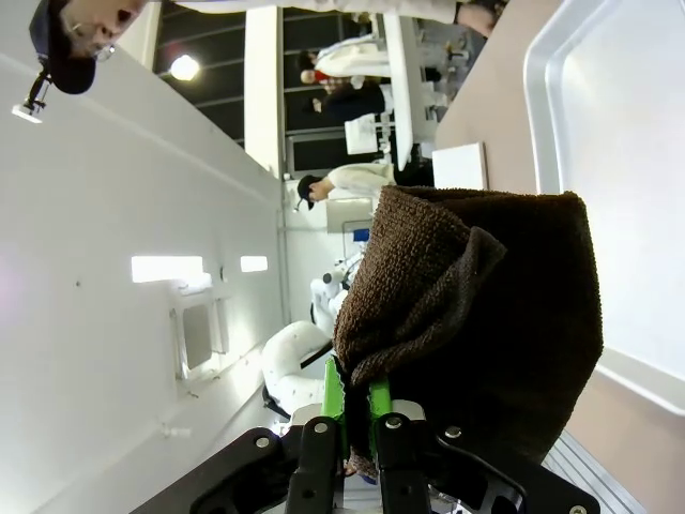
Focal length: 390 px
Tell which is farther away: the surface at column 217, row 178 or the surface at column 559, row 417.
The surface at column 217, row 178

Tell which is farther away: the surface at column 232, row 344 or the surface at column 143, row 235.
The surface at column 232, row 344

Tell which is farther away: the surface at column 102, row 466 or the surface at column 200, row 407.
The surface at column 200, row 407

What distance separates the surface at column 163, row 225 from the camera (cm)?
280 centimetres

